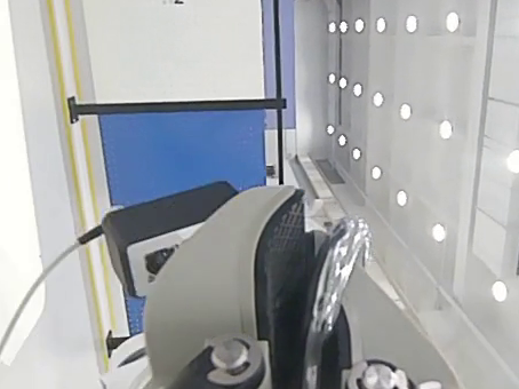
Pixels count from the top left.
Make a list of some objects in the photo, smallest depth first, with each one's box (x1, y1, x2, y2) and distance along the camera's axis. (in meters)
1. black electronic device: [102, 181, 237, 297], 0.242 m
2. blue partition panel: [99, 110, 268, 333], 2.884 m

